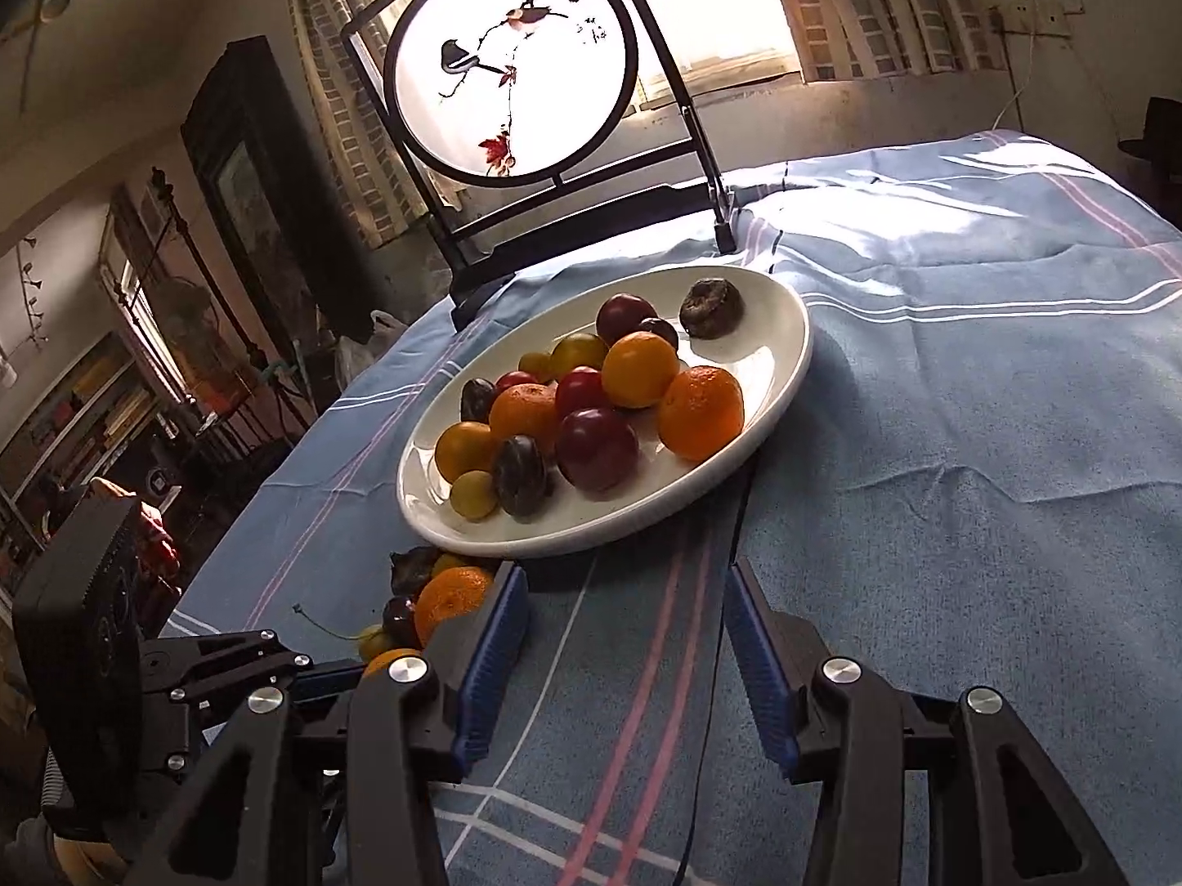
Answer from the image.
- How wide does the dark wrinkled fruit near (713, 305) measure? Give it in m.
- 0.04 m
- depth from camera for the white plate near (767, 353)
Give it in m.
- 0.27 m
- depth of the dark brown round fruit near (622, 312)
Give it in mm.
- 318 mm
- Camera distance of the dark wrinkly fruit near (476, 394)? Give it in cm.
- 31 cm
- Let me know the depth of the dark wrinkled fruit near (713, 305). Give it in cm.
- 30 cm
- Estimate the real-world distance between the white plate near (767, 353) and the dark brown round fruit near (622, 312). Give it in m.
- 0.10 m
